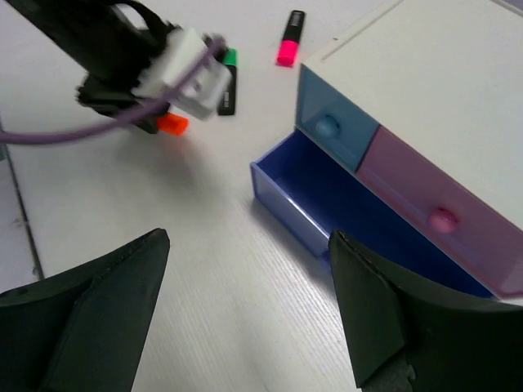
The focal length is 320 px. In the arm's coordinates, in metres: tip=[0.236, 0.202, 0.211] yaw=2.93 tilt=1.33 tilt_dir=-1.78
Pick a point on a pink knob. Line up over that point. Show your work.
Pink knob: pixel (442, 220)
Where the gripper would land: (259, 300)
Error right in the image ≈ 0.134 m
Error up in the image ≈ 0.036 m
Image right, in the arm's axes = (cos(yaw), sin(yaw)) = (cos(2.93), sin(2.93)) = (-0.978, 0.210)
Image up, in the arm's axes = (-sin(yaw), cos(yaw)) = (-0.210, -0.978)
Move = error right × image right + error up × image up = 0.134 × (-0.978, 0.210) + 0.036 × (-0.210, -0.978) = (-0.139, -0.007) m
Goal = tip + move = (0.236, 0.202) + (-0.139, -0.007) = (0.097, 0.195) m
Distance to move = √((-0.139)² + (-0.007)²) = 0.139 m
Already lined up (within 0.02 m)? 0.139 ≥ 0.02, so no
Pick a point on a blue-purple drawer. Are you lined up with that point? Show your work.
Blue-purple drawer: pixel (307, 191)
Where the gripper would land: (259, 300)
Error right in the image ≈ 0.055 m
Error up in the image ≈ 0.120 m
Image right, in the arm's axes = (cos(yaw), sin(yaw)) = (cos(2.93), sin(2.93)) = (-0.978, 0.210)
Image up, in the arm's axes = (-sin(yaw), cos(yaw)) = (-0.210, -0.978)
Move = error right × image right + error up × image up = 0.055 × (-0.978, 0.210) + 0.120 × (-0.210, -0.978) = (-0.079, -0.106) m
Goal = tip + move = (0.236, 0.202) + (-0.079, -0.106) = (0.157, 0.096) m
Distance to move = √((-0.079)² + (-0.106)²) = 0.132 m
Lined up (within 0.02 m)? 0.132 ≥ 0.02, so no
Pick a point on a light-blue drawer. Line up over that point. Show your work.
Light-blue drawer: pixel (329, 118)
Where the gripper would land: (259, 300)
Error right in the image ≈ 0.060 m
Error up in the image ≈ 0.123 m
Image right, in the arm's axes = (cos(yaw), sin(yaw)) = (cos(2.93), sin(2.93)) = (-0.978, 0.210)
Image up, in the arm's axes = (-sin(yaw), cos(yaw)) = (-0.210, -0.978)
Move = error right × image right + error up × image up = 0.060 × (-0.978, 0.210) + 0.123 × (-0.210, -0.978) = (-0.085, -0.108) m
Goal = tip + move = (0.236, 0.202) + (-0.085, -0.108) = (0.151, 0.094) m
Distance to move = √((-0.085)² + (-0.108)²) = 0.137 m
Already lined up (within 0.02 m)? 0.137 ≥ 0.02, so no
